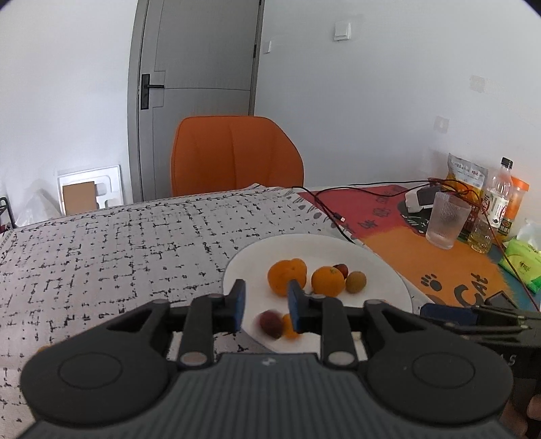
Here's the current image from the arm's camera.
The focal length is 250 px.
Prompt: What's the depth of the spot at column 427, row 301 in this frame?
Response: About 27.4 cm

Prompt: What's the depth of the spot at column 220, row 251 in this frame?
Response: About 34.9 cm

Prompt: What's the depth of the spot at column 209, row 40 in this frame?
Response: About 129.1 cm

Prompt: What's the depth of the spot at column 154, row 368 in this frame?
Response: About 5.2 cm

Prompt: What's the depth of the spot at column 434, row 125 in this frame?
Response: About 65.0 cm

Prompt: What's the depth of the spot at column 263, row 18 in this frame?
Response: About 134.5 cm

